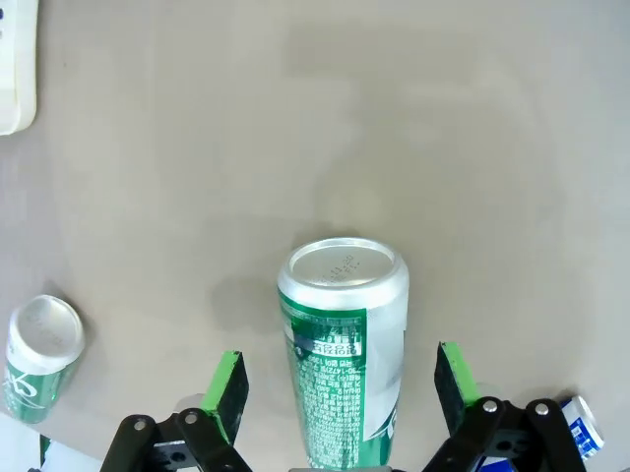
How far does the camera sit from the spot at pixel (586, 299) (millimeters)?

165 mm

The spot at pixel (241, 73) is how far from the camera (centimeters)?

13.4 cm

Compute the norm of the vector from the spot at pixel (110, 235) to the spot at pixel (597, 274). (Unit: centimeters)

27.4 cm

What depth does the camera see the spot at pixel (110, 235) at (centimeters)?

17.1 cm

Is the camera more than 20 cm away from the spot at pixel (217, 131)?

no

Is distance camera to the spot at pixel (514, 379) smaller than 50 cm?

yes

